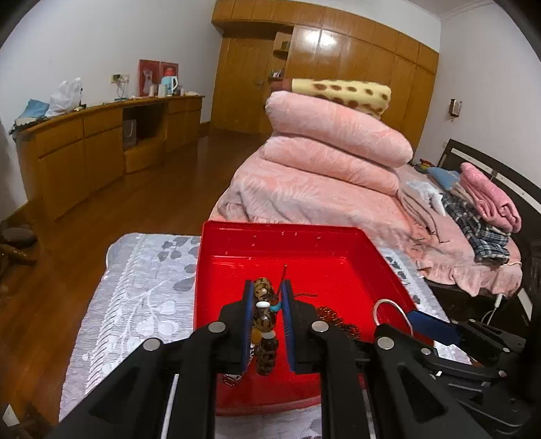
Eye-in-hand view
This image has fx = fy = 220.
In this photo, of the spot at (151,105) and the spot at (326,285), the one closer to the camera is the spot at (326,285).
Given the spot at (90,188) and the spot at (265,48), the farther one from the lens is the spot at (265,48).
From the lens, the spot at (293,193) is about 71.7 centimetres away.
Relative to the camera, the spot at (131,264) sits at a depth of 26.2 centimetres.
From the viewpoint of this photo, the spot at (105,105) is 97.9 centimetres away.
